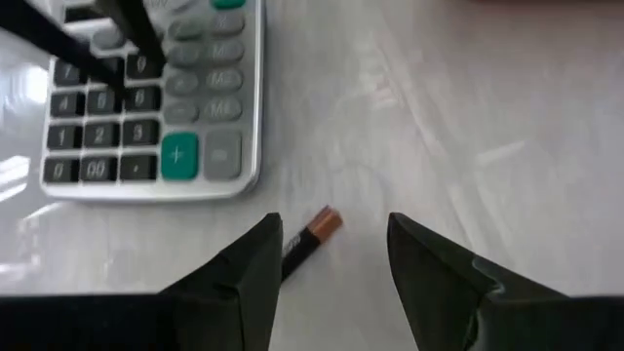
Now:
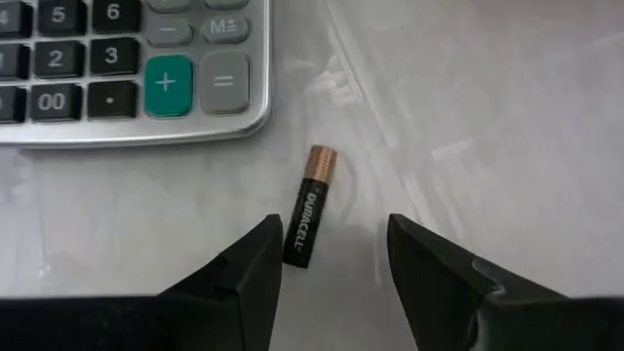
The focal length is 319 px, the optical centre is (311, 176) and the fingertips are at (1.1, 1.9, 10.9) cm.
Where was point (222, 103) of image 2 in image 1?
[219, 171]
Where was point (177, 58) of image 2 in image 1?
[186, 135]
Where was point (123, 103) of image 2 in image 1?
[145, 171]
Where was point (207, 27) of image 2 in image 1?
[209, 109]
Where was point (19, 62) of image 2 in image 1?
[75, 137]
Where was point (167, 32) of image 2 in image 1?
[179, 112]
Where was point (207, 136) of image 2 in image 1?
[208, 197]
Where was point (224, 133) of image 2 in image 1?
[221, 194]
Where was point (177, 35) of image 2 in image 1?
[187, 115]
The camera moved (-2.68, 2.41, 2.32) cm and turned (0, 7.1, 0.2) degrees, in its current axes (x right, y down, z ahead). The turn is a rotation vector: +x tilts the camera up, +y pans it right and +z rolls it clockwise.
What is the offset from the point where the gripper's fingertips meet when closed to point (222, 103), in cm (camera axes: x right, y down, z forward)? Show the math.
Same point in image 1: (219, 171)
Lens distortion: small
With the camera's turn undone = (219, 171) rotated by (0, -7.1, -0.2) degrees = (174, 171)
Parallax in y = 171 − 103 = 68 px
Pixels from centre = 171 − 176 = -5 px
Depth = (focal length × move down − pixels from centre × move ahead) ÷ parallax = (319 × 2.41 − (-5) × 2.32) ÷ 68 = (768.79 − (-11.6)) ÷ 68 = 780.39 ÷ 68 = 11.5 cm
Right of the camera = (x − centre x) × depth ÷ focal length = (222 − 311) × 11.5 ÷ 319 = -3.2 cm
Down from the camera = (y − centre y) × depth ÷ focal length = (103 − 176) × 11.5 ÷ 319 = -2.6 cm
From the fingertips = (right, down, depth) − fingertips = (-3.2, -2.6, 11.5) − (1.1, 1.9, 10.9) = (-4.3, -4.5, 0.6) cm
If I closed now, would that point be between the fingertips? no
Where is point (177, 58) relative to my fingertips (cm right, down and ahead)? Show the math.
Same point in image 1: (186, 135)
Lens distortion: small
With the camera's turn undone = (186, 135) rotated by (0, -7.1, -0.2) degrees = (138, 133)
Parallax in y = 133 − 58 = 75 px
Pixels from centre = 133 − 176 = -43 px
Depth = (focal length × move down − pixels from centre × move ahead) ÷ parallax = (319 × 2.41 − (-43) × 2.32) ÷ 75 = (768.79 − (-99.76)) ÷ 75 = 868.55 ÷ 75 = 11.6 cm
Right of the camera = (x − centre x) × depth ÷ focal length = (177 − 311) × 11.6 ÷ 319 = -4.9 cm
Down from the camera = (y − centre y) × depth ÷ focal length = (58 − 176) × 11.6 ÷ 319 = -4.3 cm
From the fingertips = (right, down, depth) − fingertips = (-4.9, -4.3, 11.6) − (1.1, 1.9, 10.9) = (-6.0, -6.2, 0.7) cm
If I closed now, would that point be between the fingertips? no
